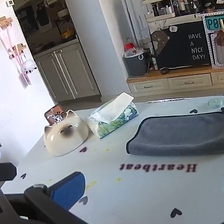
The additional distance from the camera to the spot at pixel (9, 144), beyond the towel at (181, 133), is 2.2 ft.
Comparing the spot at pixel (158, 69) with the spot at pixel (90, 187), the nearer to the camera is the spot at pixel (90, 187).
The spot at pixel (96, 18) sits 7.4 ft from the camera.
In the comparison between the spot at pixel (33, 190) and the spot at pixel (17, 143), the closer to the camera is the spot at pixel (33, 190).
